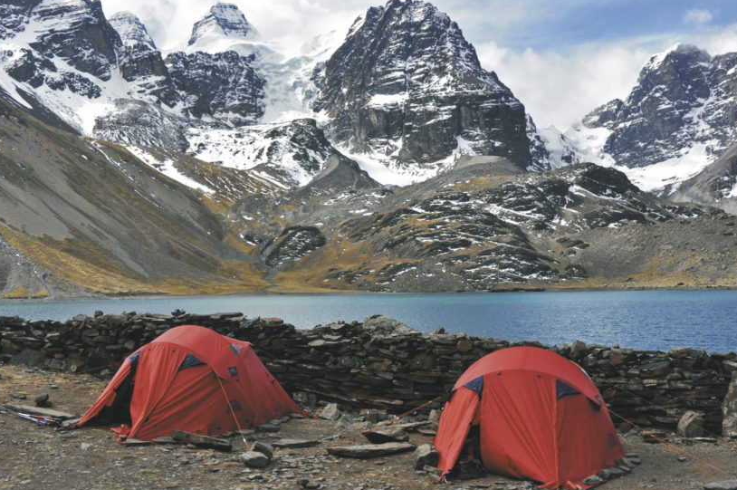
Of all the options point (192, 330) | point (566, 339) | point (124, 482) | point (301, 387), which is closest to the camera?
point (124, 482)

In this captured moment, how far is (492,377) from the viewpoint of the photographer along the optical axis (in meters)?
14.7

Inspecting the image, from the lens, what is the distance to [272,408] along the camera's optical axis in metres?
18.3

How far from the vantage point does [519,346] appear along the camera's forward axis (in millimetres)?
16417

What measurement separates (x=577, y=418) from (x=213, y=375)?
9.24 meters

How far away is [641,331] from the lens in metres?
64.4

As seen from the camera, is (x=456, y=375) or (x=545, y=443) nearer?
(x=545, y=443)

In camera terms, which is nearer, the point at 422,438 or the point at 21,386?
the point at 422,438

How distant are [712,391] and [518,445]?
6710 mm

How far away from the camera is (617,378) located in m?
17.3

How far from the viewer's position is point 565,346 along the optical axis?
1794 centimetres

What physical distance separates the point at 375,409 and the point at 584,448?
7.28m

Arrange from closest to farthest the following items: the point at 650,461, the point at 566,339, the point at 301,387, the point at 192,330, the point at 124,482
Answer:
the point at 124,482
the point at 650,461
the point at 192,330
the point at 301,387
the point at 566,339

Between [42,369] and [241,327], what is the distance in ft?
28.8

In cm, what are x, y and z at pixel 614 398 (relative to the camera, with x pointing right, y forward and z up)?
(676, 1721, -424)

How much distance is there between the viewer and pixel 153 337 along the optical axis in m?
21.7

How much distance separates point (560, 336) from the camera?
195 feet

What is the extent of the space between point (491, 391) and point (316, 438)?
490 cm

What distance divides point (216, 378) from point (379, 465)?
5.22 m

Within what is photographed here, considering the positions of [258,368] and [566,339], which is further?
[566,339]

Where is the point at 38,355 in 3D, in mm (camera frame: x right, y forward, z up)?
(-12769, 24105, -4286)

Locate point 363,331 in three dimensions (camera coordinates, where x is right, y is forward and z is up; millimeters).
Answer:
(-163, 20033, -2802)

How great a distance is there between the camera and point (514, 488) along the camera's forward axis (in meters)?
12.8
